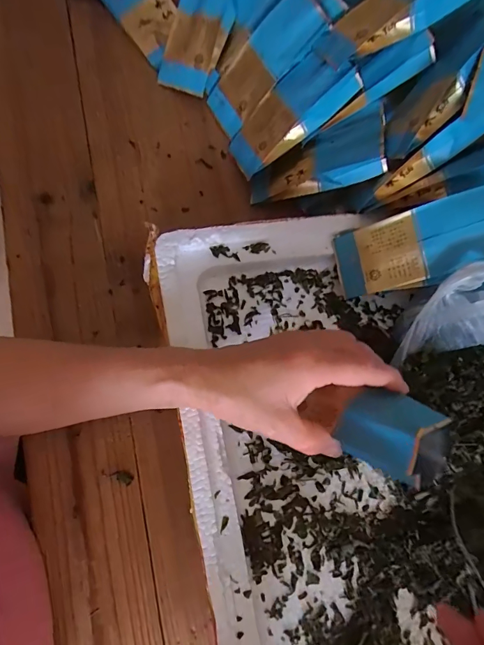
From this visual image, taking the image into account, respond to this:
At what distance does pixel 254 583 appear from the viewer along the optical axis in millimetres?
277

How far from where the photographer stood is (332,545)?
0.962 feet

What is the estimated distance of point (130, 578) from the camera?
0.931 feet

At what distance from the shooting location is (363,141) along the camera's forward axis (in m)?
0.37

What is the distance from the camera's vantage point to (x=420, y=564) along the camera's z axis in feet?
0.96

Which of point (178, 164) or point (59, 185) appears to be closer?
point (59, 185)

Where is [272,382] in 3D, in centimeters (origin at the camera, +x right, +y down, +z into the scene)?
(1.9, 3.9, 24.6)

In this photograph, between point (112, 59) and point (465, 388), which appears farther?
point (112, 59)

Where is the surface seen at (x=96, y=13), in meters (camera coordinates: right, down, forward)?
(-0.156, -0.326, 0.454)

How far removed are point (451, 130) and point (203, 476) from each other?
0.34 m

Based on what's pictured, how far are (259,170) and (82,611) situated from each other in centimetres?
41.2

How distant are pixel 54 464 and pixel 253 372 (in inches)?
7.31

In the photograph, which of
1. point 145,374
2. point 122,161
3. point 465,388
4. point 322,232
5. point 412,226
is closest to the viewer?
point 145,374

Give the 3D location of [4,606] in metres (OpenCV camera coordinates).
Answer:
(-0.156, 0.187, 0.237)

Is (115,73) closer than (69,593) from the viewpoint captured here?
No

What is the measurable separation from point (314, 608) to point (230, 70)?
19.73 inches

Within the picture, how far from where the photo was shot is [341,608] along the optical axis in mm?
280

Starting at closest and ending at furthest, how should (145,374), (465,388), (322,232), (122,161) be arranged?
1. (145,374)
2. (465,388)
3. (322,232)
4. (122,161)

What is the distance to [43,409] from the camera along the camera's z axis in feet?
0.88

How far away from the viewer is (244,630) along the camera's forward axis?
0.817ft

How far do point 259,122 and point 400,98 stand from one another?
13.1cm

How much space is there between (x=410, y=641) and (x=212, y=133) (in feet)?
1.63

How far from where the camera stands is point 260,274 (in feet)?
1.20
